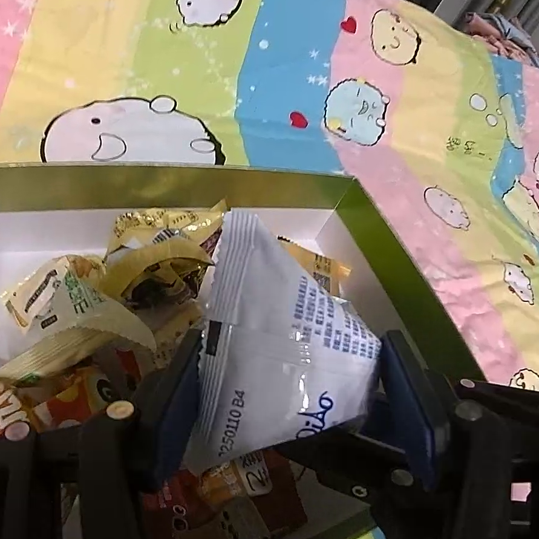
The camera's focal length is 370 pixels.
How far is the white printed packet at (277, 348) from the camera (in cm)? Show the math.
Physical size ~ 5.0 cm
Endpoints: (203, 339), (376, 362)
Size in pixels = sqrt((376 - 203)**2 + (362 - 339)**2) = 175 px
Distance from the camera = focal length * physical size / size in pixels = 370 * 5.0 / 175 = 10.6 cm
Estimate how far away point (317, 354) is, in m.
0.10
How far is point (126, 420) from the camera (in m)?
0.07
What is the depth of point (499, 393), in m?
0.13
